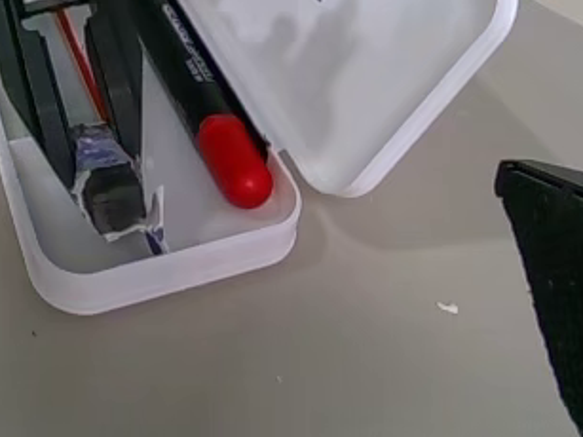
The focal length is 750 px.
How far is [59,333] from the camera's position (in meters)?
0.211

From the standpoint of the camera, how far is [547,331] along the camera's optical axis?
9.7 centimetres

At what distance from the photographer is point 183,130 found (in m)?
0.273

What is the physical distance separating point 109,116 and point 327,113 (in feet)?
0.242

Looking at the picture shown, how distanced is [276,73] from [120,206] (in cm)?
9.3

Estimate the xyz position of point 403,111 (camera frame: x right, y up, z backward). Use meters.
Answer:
(0.033, 0.032, -0.227)

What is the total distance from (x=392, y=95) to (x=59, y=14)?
11.0 centimetres

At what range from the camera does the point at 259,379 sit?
0.212 meters

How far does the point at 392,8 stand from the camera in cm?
23.1

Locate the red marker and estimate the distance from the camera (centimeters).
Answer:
(194, 99), 26.6 centimeters

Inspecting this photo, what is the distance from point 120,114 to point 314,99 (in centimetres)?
7.3

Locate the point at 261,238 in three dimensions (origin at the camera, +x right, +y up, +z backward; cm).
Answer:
(-1.0, -0.6, -22.6)

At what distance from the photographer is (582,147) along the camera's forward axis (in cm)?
28.9

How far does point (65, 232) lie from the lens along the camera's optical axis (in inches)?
9.25

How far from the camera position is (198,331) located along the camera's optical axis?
219mm
